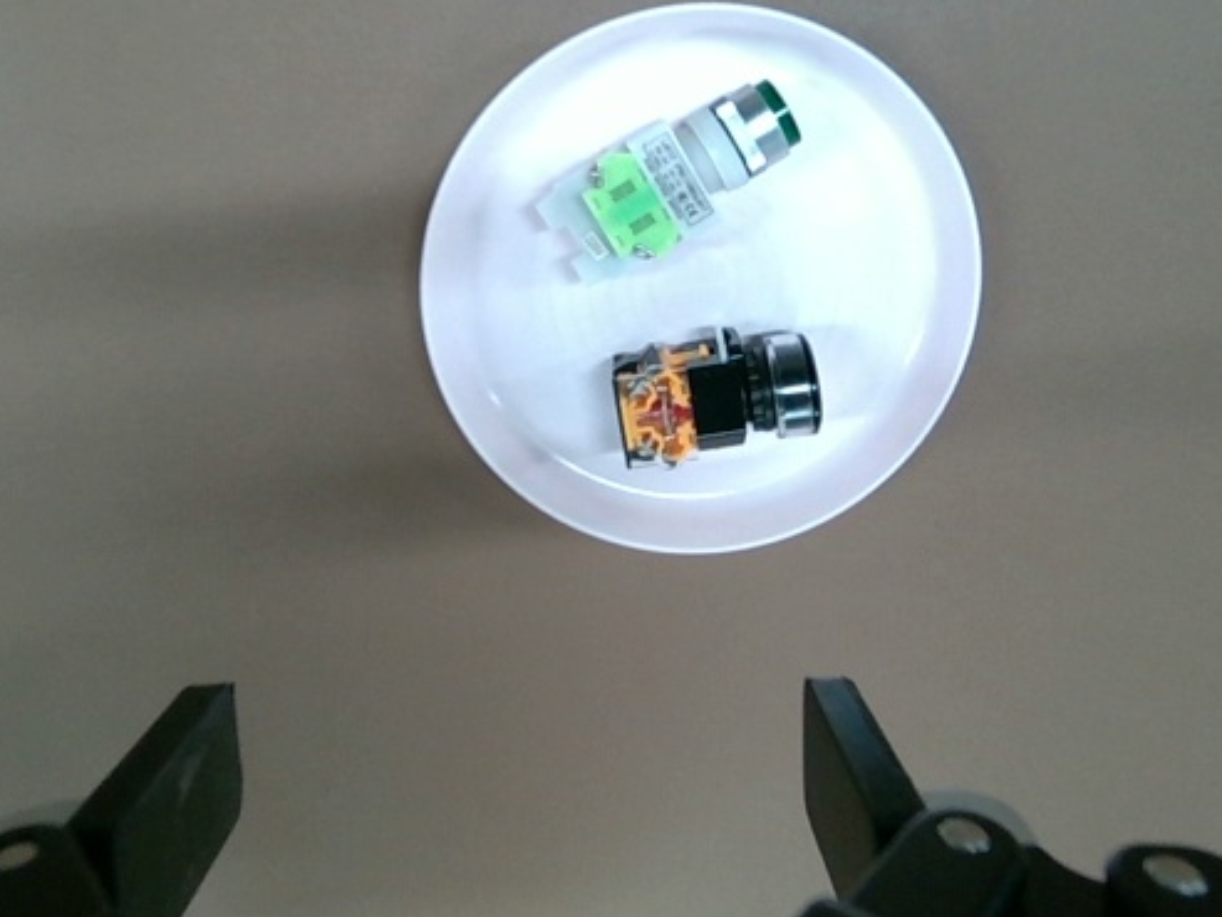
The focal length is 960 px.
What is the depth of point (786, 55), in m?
0.305
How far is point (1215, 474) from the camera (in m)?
0.353
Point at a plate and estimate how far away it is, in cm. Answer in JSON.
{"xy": [878, 246], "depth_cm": 32.7}
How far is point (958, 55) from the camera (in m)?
0.314
